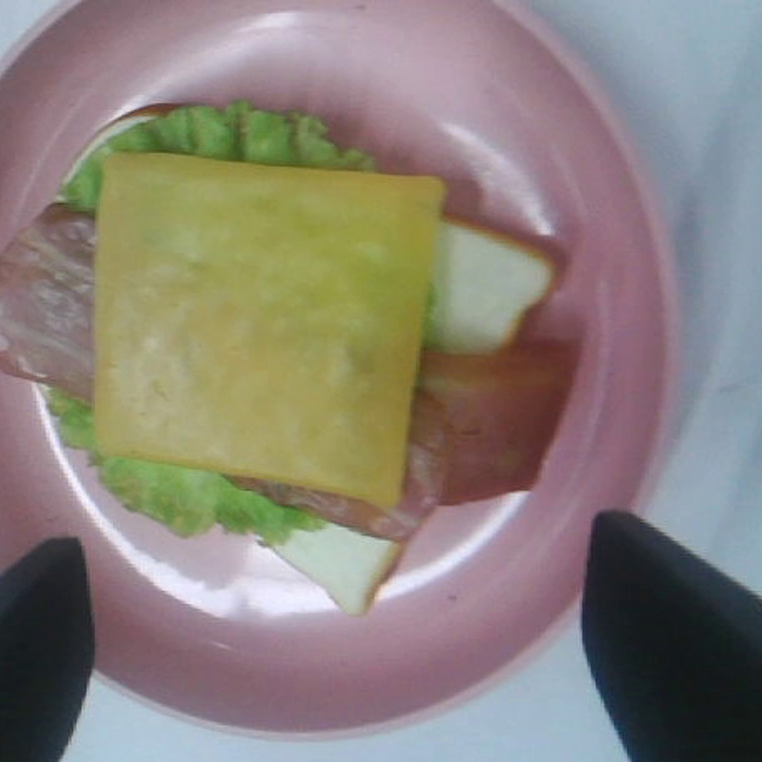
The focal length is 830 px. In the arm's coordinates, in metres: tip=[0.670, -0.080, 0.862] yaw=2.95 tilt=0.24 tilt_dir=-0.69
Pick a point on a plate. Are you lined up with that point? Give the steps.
Plate: pixel (460, 92)
Spot straight below the gripper: (387, 416)
Gap right in the image ~ 0.012 m
Gap up in the image ~ 0.076 m
Image right, in the arm's axes = (cos(yaw), sin(yaw)) = (cos(2.95), sin(2.95)) = (-0.982, 0.190)
Image up, in the arm's axes = (-sin(yaw), cos(yaw)) = (-0.190, -0.982)
Move = gap right * image right + gap up * image up = 0.012 * (-0.982, 0.190) + 0.076 * (-0.190, -0.982) = (-0.026, -0.072) m
Target = tip + move = (0.670, -0.080) + (-0.026, -0.072) = (0.644, -0.152) m
Distance to move = sqrt((-0.026)**2 + (-0.072)**2) = 0.077 m
Lined up (within 0.02 m)? 0.077 >= 0.02, so no
